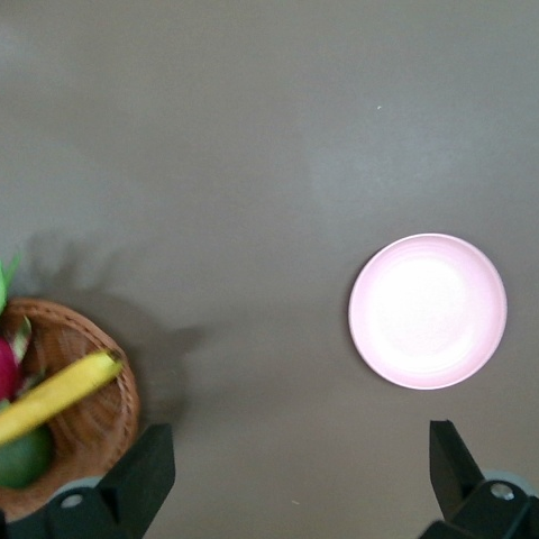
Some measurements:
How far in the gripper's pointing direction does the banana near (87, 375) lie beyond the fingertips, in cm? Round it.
28cm

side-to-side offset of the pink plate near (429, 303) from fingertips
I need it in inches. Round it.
6in right

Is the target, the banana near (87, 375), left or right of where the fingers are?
left

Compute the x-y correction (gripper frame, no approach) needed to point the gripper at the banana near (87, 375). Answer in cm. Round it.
24cm left, then 8cm down

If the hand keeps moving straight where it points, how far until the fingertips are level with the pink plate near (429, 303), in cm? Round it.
39cm

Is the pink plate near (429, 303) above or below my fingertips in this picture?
above

